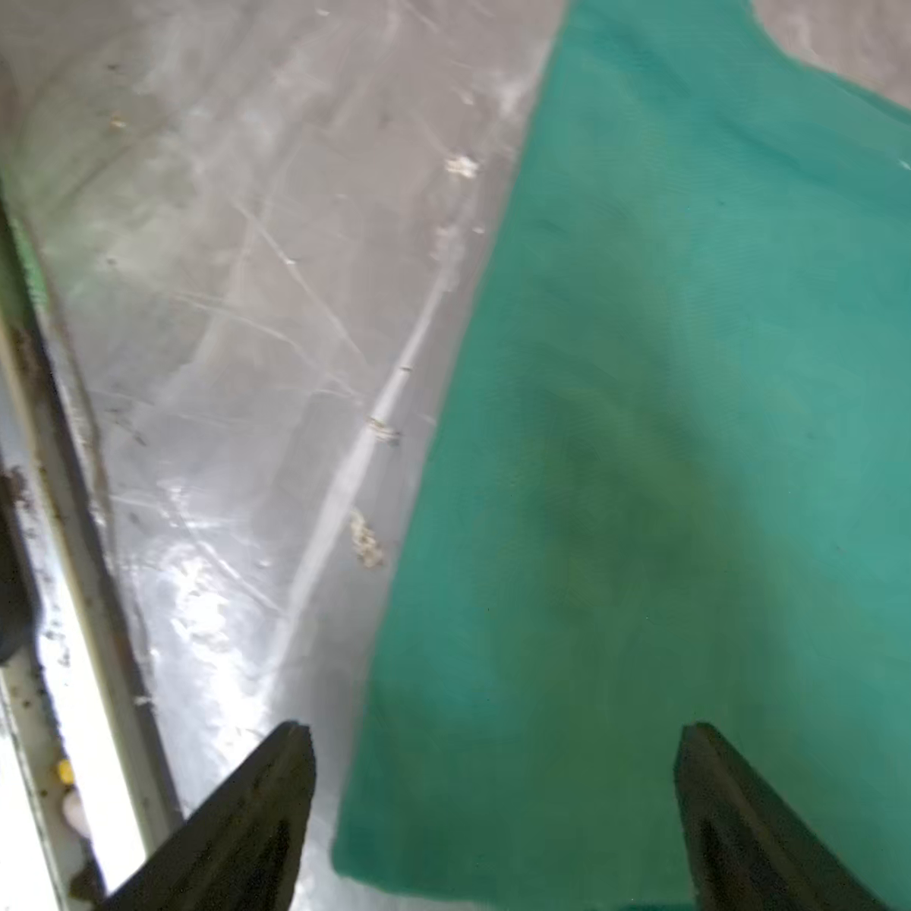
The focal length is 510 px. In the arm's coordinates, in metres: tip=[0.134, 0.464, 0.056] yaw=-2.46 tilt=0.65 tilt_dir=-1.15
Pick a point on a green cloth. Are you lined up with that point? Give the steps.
Green cloth: at (808, 501)
Where the gripper would land, going straight down: (450, 687)
Gap right in the image ≈ 0.105 m
Gap up in the image ≈ 0.049 m
Image right, in the arm's axes = (cos(yaw), sin(yaw)) = (cos(-2.46), sin(-2.46)) = (-0.777, -0.630)
Image up, in the arm's axes = (-sin(yaw), cos(yaw)) = (0.630, -0.777)
Move = gap right × image right + gap up × image up = 0.105 × (-0.777, -0.630) + 0.049 × (0.630, -0.777) = (-0.051, -0.104) m
Goal = tip + move = (0.134, 0.464) + (-0.051, -0.104) = (0.083, 0.360) m
Length of the move = √((-0.051)² + (-0.104)²) = 0.116 m
Lined up (within 0.02 m)? 0.116 ≥ 0.02, so no
